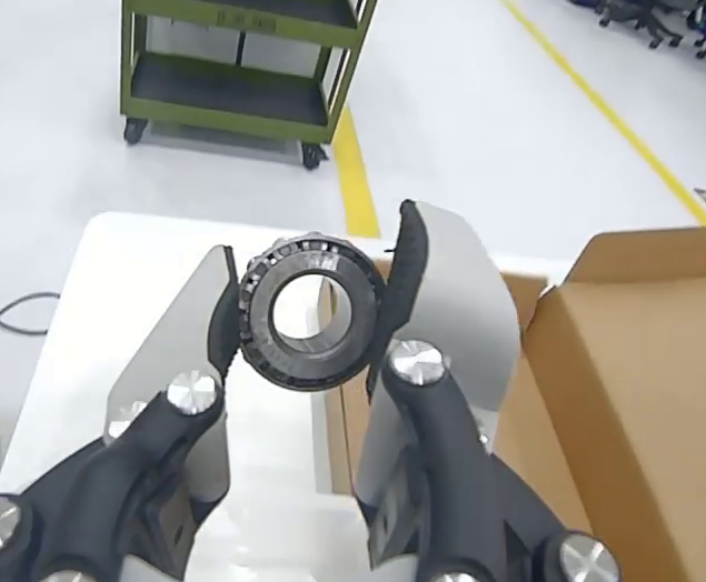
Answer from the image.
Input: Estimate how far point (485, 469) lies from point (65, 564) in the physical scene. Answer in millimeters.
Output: 55
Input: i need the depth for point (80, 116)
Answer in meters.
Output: 1.534
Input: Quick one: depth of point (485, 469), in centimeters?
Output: 7.6
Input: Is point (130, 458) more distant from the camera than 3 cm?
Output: yes
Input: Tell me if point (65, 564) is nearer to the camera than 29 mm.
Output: no
